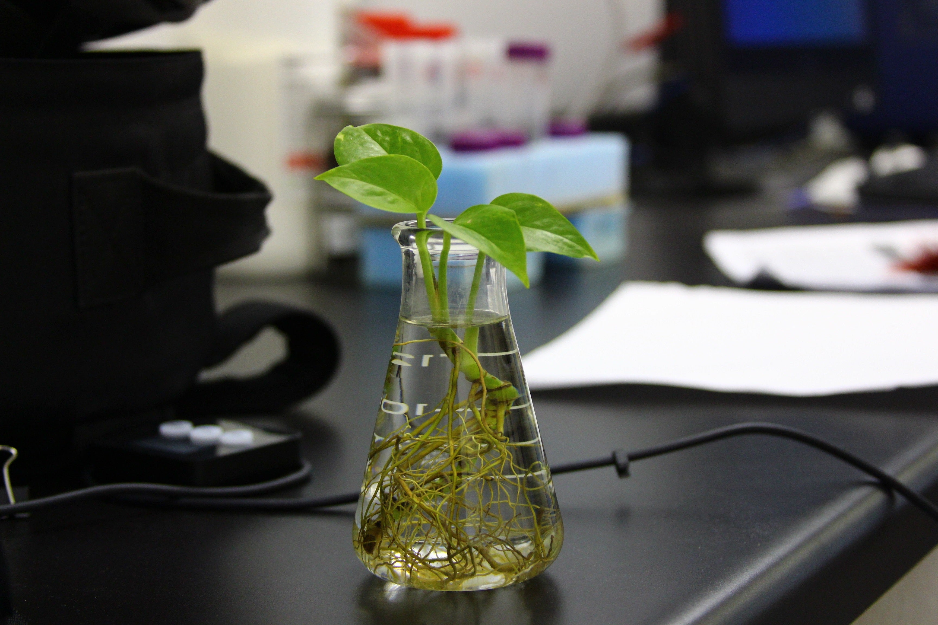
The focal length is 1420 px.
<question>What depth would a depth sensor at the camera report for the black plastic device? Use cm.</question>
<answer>~53.3 centimeters.</answer>
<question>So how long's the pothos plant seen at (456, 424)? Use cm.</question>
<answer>~14.0 centimeters.</answer>
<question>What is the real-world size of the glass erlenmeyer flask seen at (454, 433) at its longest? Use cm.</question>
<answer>~11.2 centimeters.</answer>
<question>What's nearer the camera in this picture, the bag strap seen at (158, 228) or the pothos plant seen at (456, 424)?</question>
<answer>The pothos plant.</answer>
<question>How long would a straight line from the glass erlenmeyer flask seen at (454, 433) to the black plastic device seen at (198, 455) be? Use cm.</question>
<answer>~13.4 centimeters.</answer>
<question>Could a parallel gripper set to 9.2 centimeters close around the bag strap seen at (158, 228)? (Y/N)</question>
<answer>Y.</answer>
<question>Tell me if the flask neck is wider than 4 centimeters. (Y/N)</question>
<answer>N.</answer>
